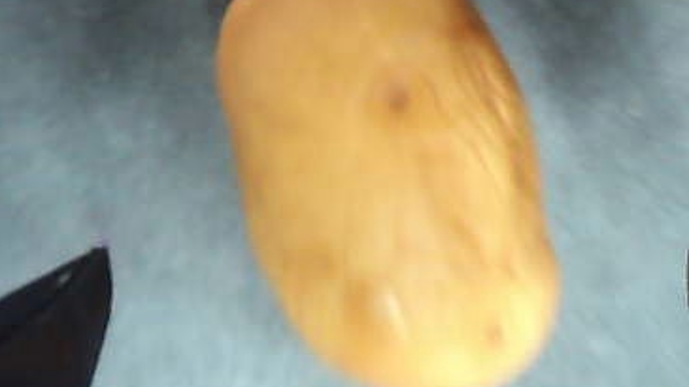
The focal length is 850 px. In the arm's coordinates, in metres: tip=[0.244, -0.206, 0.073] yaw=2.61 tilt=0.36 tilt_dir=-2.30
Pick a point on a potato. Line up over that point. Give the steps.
Potato: at (386, 159)
Where the gripper would land: (398, 261)
Error right in the image ~ -0.003 m
Error up in the image ~ 0.017 m
Image right, in the arm's axes = (cos(yaw), sin(yaw)) = (cos(2.61), sin(2.61)) = (-0.862, 0.507)
Image up, in the arm's axes = (-sin(yaw), cos(yaw)) = (-0.507, -0.862)
Move = error right * image right + error up * image up = -0.003 * (-0.862, 0.507) + 0.017 * (-0.507, -0.862) = (-0.006, -0.016) m
Goal = tip + move = (0.244, -0.206) + (-0.006, -0.016) = (0.238, -0.222) m
Length of the move = sqrt((-0.006)**2 + (-0.016)**2) = 0.017 m
Lined up before moving (within 0.02 m)? 0.017 < 0.02, so yes
